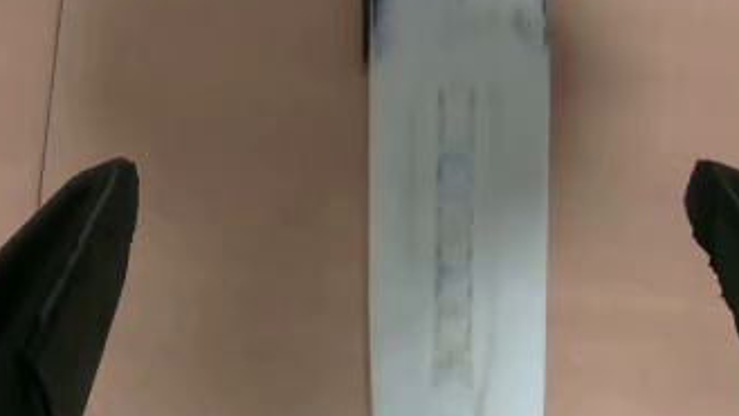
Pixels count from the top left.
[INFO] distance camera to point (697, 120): 205 mm.
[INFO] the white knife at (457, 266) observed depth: 184 mm.
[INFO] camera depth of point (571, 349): 197 mm.
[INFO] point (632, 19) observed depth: 205 mm.
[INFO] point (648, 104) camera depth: 204 mm.
